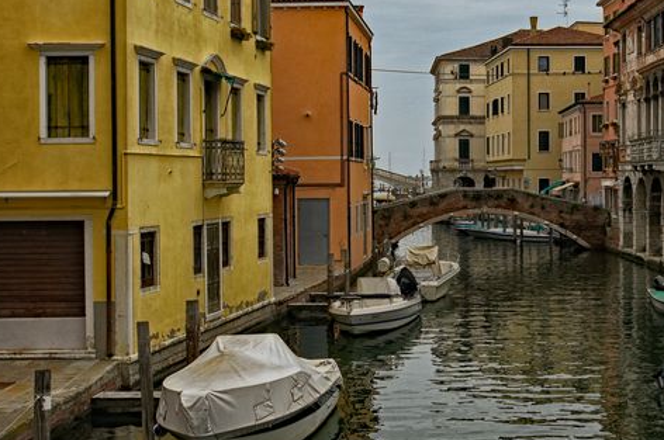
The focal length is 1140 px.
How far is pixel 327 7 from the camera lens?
37872 mm

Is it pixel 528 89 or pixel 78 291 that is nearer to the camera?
pixel 78 291

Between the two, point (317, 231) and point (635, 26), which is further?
point (635, 26)

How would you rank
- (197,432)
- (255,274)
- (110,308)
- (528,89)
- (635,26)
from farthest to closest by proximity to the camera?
1. (528,89)
2. (635,26)
3. (255,274)
4. (110,308)
5. (197,432)

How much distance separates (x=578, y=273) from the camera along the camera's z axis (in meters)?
43.4

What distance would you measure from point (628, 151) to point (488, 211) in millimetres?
7317

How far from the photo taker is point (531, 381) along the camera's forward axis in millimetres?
21467

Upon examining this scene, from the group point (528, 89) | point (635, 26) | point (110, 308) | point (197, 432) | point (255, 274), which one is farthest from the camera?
point (528, 89)

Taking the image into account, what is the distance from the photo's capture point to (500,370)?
74.8ft

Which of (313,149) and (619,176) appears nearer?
(313,149)

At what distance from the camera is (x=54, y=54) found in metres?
19.3

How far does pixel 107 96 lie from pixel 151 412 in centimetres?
608

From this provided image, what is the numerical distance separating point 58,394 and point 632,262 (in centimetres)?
3348

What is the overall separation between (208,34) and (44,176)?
5.99m

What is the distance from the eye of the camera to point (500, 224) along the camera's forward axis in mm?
74734

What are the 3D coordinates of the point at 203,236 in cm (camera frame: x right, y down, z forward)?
(-258, 34, 2355)

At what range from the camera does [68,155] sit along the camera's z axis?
19283 millimetres

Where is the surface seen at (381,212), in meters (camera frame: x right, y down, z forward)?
(2.21, -0.31, 50.44)

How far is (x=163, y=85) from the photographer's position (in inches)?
829

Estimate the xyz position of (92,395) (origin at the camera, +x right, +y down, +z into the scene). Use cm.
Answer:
(-350, 259, 1733)

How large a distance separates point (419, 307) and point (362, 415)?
37.3 feet

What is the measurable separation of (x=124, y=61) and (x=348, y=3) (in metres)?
19.7

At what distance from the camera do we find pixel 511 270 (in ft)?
154
